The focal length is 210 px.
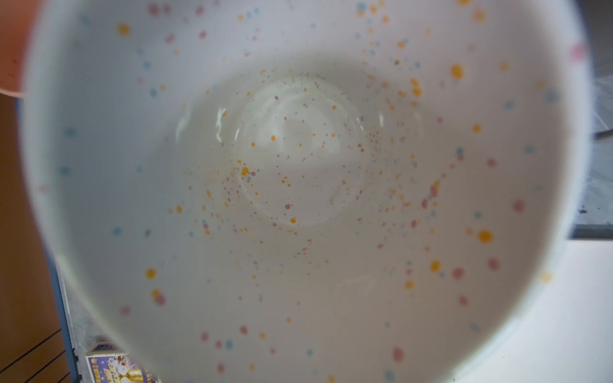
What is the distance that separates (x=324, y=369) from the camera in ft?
0.193

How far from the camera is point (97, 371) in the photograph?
0.874ft

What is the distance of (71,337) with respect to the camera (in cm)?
28.9

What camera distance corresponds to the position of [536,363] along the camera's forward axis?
0.795 ft

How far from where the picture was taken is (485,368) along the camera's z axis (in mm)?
247

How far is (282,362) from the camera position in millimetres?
62

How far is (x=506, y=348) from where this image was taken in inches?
9.52

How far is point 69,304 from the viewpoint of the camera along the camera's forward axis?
27.7 cm
